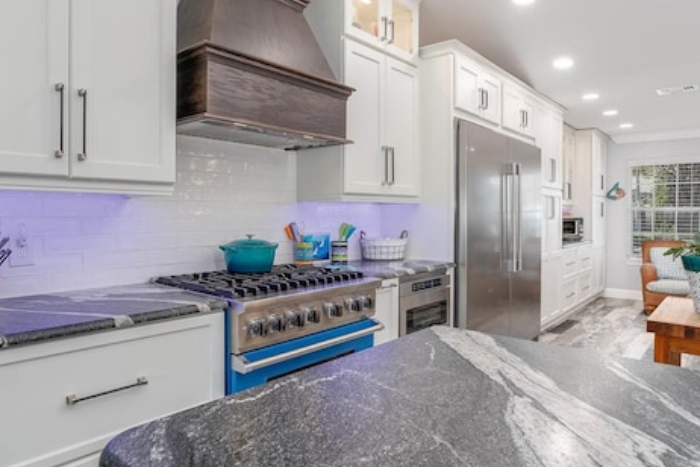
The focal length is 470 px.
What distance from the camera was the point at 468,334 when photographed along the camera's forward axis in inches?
48.6

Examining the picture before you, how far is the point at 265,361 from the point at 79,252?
0.90 m

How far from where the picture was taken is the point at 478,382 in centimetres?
89

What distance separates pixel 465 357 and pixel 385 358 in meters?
0.17

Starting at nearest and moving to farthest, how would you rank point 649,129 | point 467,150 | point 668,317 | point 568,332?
point 668,317
point 467,150
point 568,332
point 649,129

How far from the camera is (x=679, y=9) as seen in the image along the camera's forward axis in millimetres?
3396

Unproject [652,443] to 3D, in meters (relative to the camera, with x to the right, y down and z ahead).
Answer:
(0.41, 0.28, 0.69)

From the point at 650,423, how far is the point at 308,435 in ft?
1.68

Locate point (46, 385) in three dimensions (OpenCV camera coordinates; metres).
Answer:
(-0.86, 0.43, 1.27)

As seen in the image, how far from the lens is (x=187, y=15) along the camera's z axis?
2054mm

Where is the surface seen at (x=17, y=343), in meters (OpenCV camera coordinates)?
(-0.89, 0.29, 1.19)

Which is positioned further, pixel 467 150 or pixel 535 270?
pixel 535 270

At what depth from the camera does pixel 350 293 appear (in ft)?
7.36

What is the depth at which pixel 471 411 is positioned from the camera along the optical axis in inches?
30.0

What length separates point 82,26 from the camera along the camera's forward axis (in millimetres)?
1549

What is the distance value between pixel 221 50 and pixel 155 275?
3.46 feet

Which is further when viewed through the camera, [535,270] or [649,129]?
[649,129]

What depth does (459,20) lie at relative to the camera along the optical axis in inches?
142

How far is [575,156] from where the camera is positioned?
7.22m

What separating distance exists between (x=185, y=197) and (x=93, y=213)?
45cm

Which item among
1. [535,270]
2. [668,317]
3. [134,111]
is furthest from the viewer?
[535,270]

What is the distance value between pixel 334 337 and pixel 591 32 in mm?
3195

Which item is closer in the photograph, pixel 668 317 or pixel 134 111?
pixel 134 111
